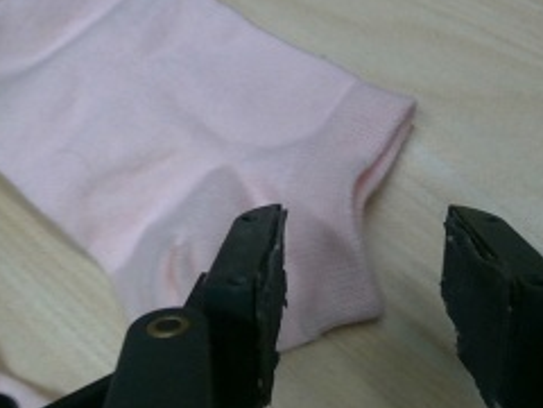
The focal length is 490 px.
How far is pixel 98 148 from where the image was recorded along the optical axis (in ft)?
0.435

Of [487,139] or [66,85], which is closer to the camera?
[487,139]

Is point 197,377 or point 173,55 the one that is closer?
point 197,377

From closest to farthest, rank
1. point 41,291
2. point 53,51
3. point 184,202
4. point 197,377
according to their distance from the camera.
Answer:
1. point 197,377
2. point 184,202
3. point 41,291
4. point 53,51

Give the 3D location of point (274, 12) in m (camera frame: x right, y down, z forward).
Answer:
(0.001, -0.059, 0.154)

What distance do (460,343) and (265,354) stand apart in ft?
0.120

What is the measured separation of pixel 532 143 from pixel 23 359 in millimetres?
145

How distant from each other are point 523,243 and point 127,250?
94 mm

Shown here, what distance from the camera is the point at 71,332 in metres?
0.134

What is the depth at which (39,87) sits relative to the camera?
156mm

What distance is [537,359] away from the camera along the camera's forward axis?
6.7cm

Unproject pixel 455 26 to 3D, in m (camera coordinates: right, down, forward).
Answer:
(0.054, -0.052, 0.140)

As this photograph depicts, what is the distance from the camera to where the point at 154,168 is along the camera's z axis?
0.410 feet

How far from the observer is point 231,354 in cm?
7.1

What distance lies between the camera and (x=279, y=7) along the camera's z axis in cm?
15.4

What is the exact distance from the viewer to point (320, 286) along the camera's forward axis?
4.84 inches

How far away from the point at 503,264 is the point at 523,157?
0.210ft

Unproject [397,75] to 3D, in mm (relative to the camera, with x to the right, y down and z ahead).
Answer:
(36, -37, 138)

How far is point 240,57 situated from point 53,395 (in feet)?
0.340

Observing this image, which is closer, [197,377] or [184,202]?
[197,377]

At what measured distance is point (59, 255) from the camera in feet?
0.465

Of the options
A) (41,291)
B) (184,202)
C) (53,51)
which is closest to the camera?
(184,202)

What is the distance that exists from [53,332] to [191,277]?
53 mm
